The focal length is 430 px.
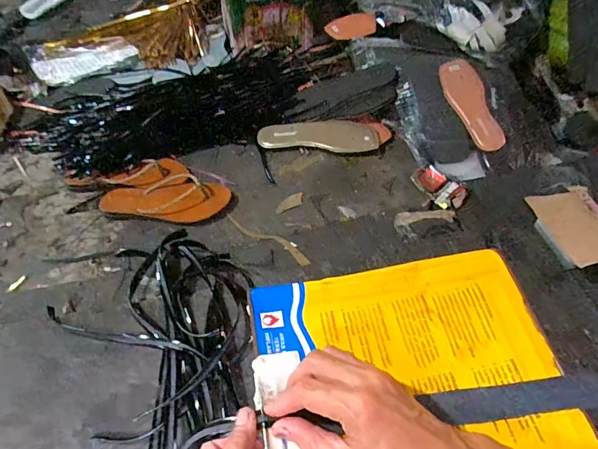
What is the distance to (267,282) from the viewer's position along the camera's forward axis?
675 mm

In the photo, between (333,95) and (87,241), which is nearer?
(87,241)

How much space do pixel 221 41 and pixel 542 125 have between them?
2.808 ft

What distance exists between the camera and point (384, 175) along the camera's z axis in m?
0.885

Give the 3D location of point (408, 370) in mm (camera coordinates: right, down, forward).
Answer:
(96, 128, 372)

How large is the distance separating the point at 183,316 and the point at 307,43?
2.729ft

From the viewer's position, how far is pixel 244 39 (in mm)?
1117

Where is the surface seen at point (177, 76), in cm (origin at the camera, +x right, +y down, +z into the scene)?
(-31.4, -38.3, 109.8)

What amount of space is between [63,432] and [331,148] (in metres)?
0.682

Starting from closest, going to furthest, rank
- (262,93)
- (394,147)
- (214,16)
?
(394,147) → (262,93) → (214,16)

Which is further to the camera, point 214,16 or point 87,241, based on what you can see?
point 214,16

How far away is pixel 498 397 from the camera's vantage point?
35.8cm

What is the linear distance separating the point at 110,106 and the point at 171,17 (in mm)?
419

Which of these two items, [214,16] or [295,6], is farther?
[214,16]

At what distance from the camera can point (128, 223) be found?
795 mm

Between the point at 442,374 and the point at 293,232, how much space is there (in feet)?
1.507

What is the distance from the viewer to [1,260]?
2.424 feet

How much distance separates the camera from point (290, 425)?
32.3 cm

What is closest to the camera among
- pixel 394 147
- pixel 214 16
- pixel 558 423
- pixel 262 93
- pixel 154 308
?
pixel 558 423

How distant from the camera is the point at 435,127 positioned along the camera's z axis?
92.0 centimetres

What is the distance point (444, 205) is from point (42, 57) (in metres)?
1.101

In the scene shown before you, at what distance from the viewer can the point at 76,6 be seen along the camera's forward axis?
1.352 metres

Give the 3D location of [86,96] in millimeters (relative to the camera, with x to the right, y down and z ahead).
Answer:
(-517, -312, 1036)
